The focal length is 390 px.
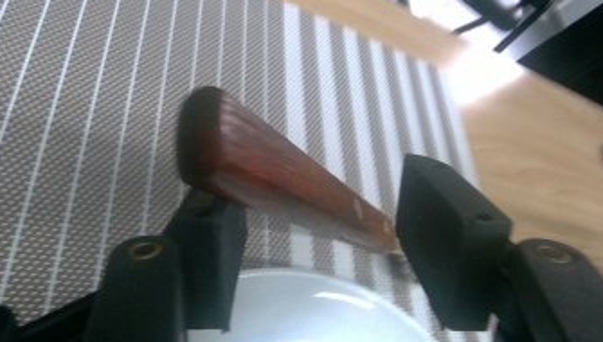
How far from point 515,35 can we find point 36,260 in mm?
1178

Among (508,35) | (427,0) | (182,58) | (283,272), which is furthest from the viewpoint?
(427,0)

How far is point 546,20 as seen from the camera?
2332 mm

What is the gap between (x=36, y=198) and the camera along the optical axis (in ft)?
0.428

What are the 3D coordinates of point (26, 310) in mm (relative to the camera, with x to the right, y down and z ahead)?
(-85, 43, 116)

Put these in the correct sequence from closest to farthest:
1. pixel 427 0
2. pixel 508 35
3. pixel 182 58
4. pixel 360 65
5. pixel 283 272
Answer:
pixel 283 272, pixel 182 58, pixel 360 65, pixel 508 35, pixel 427 0

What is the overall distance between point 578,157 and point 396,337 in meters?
0.319

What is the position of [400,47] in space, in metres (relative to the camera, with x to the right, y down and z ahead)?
(0.074, -0.092, 0.295)

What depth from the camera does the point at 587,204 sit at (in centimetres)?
34.7

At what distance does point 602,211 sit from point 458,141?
18.3 cm

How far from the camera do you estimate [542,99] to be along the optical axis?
39.1 centimetres

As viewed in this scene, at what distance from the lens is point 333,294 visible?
155 millimetres

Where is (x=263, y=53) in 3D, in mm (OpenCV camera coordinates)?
(-21, -65, 216)

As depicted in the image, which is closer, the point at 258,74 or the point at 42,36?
the point at 42,36

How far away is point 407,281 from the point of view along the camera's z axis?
201 millimetres

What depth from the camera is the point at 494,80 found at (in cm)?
35.4

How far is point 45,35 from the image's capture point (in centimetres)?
15.6

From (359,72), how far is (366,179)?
0.253 ft

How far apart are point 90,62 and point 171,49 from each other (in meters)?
0.038

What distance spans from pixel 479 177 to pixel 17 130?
10.54 inches

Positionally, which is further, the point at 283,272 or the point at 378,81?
the point at 378,81

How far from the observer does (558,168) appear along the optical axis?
348 mm

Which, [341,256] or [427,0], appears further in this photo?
[427,0]
